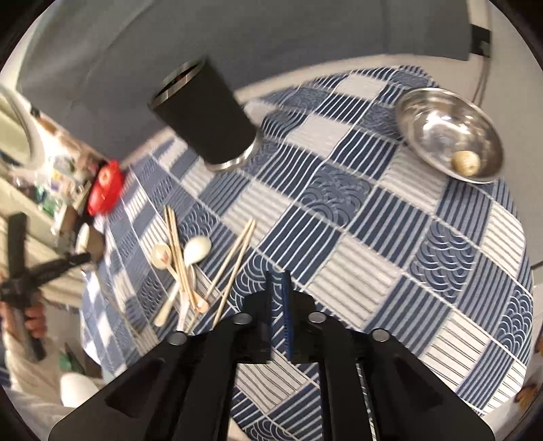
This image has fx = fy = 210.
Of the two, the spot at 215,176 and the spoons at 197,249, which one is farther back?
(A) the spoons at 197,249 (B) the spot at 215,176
B
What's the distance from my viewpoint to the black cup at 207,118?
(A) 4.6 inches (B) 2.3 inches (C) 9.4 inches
C
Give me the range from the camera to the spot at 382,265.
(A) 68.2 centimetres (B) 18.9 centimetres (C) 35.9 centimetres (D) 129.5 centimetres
B
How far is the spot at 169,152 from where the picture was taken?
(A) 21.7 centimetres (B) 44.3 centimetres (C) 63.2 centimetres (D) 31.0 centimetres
B
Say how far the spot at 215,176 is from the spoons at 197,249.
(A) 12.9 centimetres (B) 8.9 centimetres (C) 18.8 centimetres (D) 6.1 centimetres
A
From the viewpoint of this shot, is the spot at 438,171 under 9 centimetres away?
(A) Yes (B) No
B
